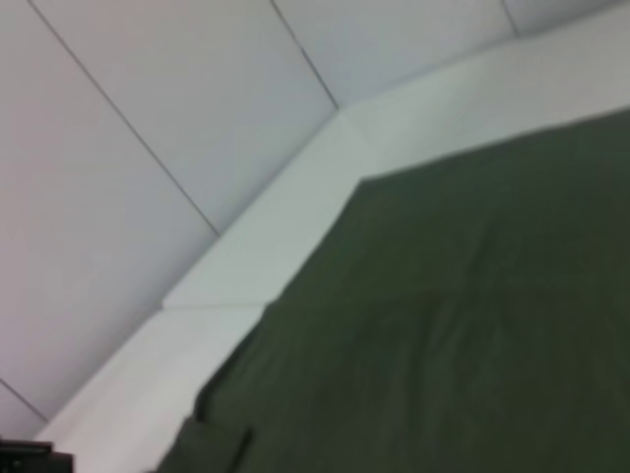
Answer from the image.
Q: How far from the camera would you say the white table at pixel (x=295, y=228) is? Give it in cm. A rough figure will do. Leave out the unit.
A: 84
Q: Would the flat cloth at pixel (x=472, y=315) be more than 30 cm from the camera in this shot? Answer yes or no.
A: Yes
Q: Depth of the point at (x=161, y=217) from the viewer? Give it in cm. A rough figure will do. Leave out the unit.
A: 97
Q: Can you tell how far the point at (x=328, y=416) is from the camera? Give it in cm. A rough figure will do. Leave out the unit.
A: 47
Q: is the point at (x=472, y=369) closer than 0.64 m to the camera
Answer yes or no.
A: Yes
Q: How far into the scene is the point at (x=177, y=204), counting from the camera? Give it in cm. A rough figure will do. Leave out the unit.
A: 99
